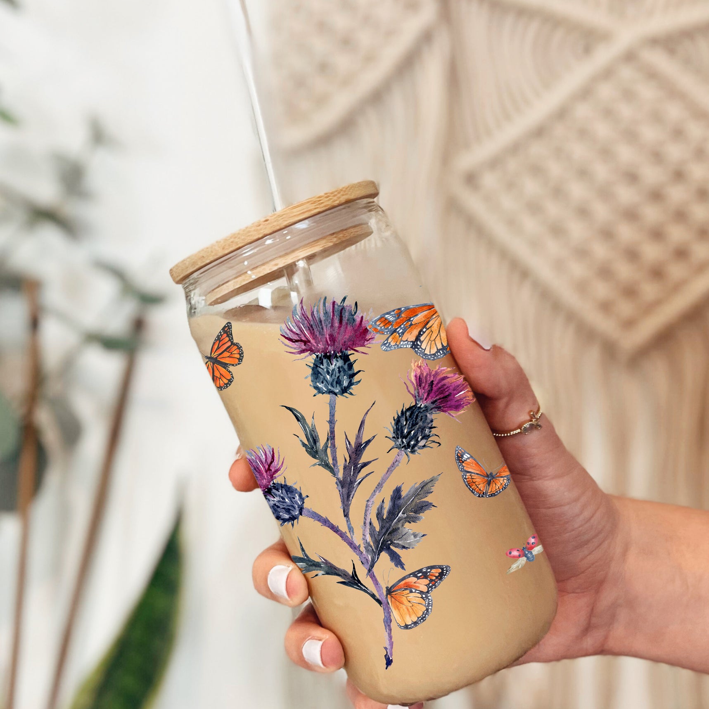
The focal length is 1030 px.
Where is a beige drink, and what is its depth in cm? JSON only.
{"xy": [367, 446], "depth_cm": 27.2}
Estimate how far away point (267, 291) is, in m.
0.27
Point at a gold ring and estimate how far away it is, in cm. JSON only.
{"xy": [523, 426], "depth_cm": 33.1}
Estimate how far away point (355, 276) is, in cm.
27.6
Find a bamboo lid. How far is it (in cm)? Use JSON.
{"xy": [273, 225], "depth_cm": 26.4}
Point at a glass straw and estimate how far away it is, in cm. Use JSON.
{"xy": [251, 79], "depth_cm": 29.7}
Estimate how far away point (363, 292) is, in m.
0.28
